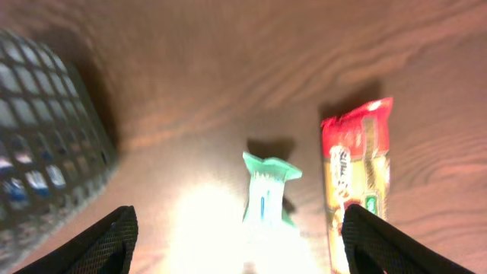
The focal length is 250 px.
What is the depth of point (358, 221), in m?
0.077
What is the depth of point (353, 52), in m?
0.344
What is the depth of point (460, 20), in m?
0.329
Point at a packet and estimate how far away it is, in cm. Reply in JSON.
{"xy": [355, 132], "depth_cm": 32.1}
